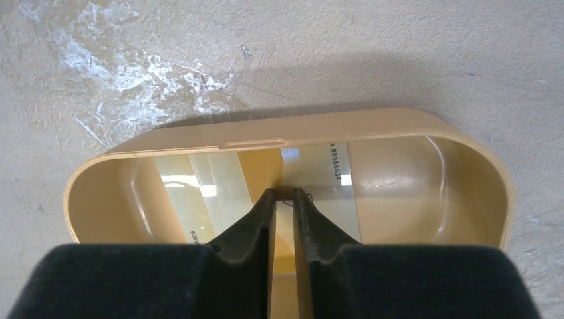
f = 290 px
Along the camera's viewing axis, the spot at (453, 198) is 0.145 meters out.
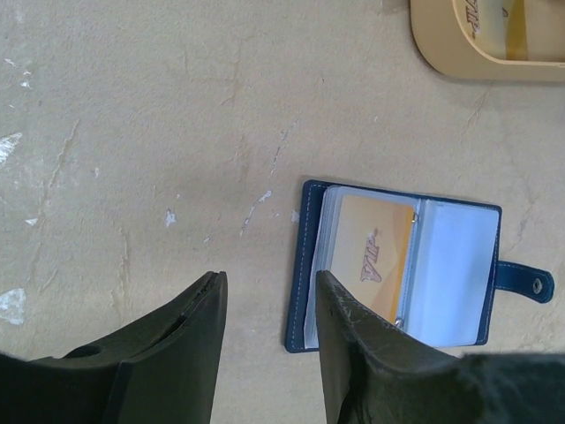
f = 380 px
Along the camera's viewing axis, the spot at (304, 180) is 0.227 meters out.
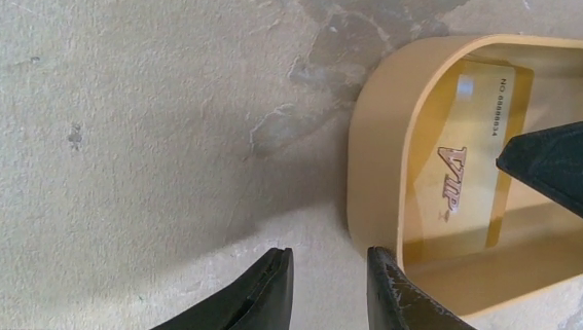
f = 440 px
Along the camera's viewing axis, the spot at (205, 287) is 0.161 meters out.
